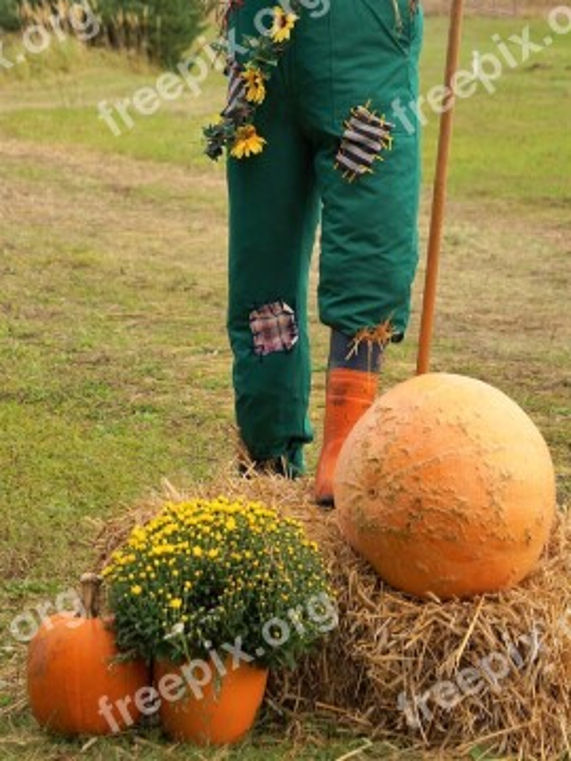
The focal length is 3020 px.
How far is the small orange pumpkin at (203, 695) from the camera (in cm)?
577.5
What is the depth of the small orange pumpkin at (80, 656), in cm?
583.6
